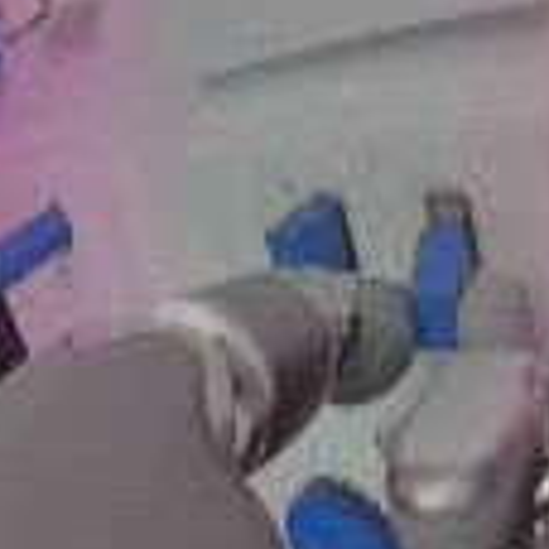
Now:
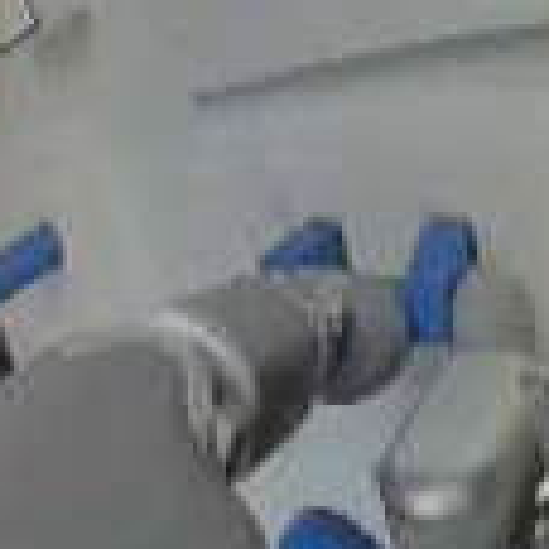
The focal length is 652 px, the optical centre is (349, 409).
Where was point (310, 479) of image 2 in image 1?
[316, 453]
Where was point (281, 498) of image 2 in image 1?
[288, 471]
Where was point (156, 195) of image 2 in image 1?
[163, 176]
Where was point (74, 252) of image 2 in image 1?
[83, 234]
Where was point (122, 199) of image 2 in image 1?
[130, 182]
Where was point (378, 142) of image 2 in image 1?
[377, 123]
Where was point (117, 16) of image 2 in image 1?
[124, 3]
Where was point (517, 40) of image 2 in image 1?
[510, 24]
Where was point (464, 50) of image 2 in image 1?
[460, 34]
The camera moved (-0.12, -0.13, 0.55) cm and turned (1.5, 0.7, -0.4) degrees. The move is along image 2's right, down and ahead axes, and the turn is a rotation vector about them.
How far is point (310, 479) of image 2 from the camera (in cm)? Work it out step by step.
Match in image 1: (316, 453)
Lens distortion: too large to triangulate
Depth ≈ 22.5 cm
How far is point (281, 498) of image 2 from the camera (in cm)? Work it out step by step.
Match in image 1: (288, 471)
Lens distortion: too large to triangulate
Depth ≈ 24.2 cm
